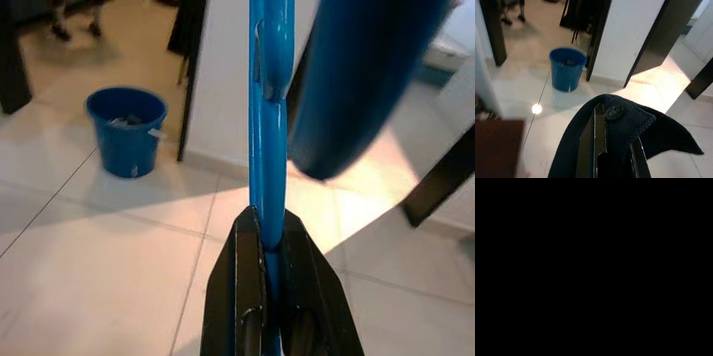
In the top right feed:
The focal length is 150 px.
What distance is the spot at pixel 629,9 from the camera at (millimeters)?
about 936 millimeters

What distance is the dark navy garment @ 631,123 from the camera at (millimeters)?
about 71 millimeters

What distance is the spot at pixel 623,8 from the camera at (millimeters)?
about 927 millimeters

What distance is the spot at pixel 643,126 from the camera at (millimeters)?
about 67 millimeters

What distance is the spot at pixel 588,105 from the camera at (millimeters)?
about 123 millimeters

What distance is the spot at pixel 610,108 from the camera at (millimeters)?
about 87 millimeters

